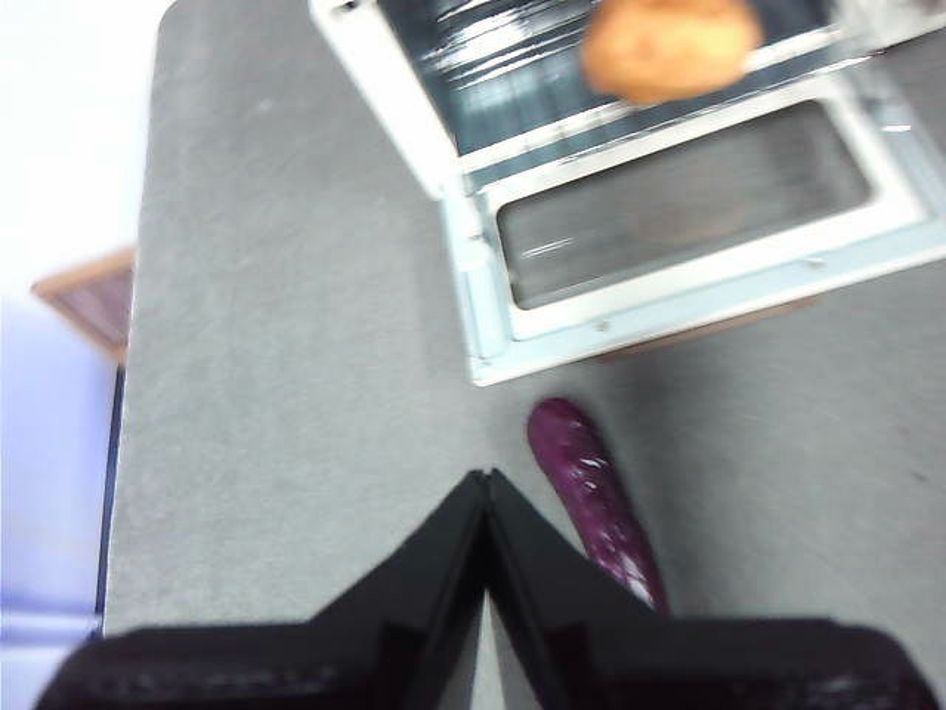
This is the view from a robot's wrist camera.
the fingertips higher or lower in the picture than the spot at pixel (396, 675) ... higher
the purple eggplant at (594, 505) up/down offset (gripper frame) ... 137 mm down
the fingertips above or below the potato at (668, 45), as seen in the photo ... below
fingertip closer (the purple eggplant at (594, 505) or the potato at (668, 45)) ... the purple eggplant
